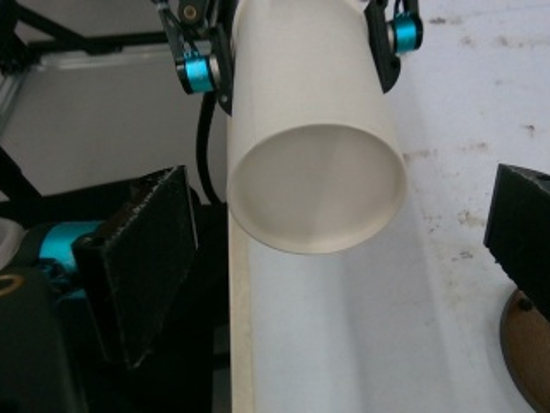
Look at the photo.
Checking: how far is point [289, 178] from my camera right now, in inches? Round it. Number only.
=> 5
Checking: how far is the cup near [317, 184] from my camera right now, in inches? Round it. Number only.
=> 5
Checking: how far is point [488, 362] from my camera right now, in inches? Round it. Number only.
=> 9
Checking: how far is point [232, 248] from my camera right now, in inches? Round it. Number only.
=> 12
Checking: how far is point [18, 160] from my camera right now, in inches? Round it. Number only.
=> 51
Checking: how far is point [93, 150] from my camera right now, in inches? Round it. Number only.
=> 50
